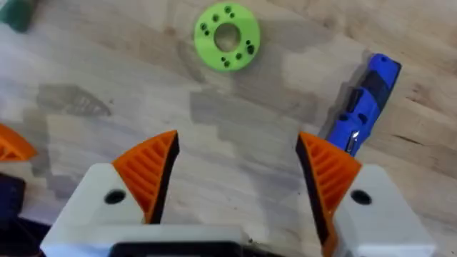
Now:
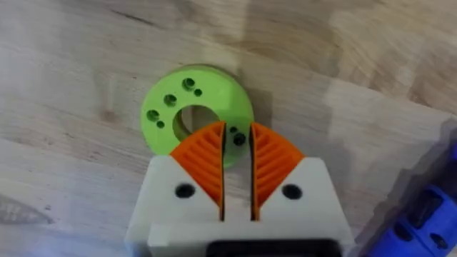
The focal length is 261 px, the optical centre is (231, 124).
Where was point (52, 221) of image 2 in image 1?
[111, 113]
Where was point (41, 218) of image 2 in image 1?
[103, 110]
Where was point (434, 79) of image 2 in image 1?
[357, 24]
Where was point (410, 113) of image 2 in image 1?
[346, 44]
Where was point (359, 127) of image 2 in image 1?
[318, 51]
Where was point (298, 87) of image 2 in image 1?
[285, 22]
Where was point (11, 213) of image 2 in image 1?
[82, 105]
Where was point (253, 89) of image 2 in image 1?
[260, 21]
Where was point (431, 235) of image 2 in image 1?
[358, 114]
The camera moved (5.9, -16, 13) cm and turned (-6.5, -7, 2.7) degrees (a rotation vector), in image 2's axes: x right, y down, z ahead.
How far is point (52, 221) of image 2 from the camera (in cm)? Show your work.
Match in image 1: (111, 113)
Lens distortion: small
Without the rotation = (111, 113) rotated by (6.5, 7, -2.7) degrees = (146, 89)
Disparity in y = 89 - 221 = -132 px
Pixels from centre = 89 - 124 = -35 px
Depth = (focal length · move down - pixels from centre · move ahead) / disparity = (261 · (-16) - (-35) · 13) / (-132) = (-4176 - (-455)) / (-132) = -3721 / (-132) = 28.2 cm
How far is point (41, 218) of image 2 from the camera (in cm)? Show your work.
Match in image 1: (103, 110)
Lens distortion: small
Without the rotation = (103, 110) rotated by (6.5, 7, -2.7) degrees = (138, 87)
Disparity in y = 87 - 218 = -131 px
Pixels from centre = 87 - 124 = -37 px
Depth = (focal length · move down - pixels from centre · move ahead) / disparity = (261 · (-16) - (-37) · 13) / (-131) = (-4176 - (-481)) / (-131) = -3695 / (-131) = 28.2 cm
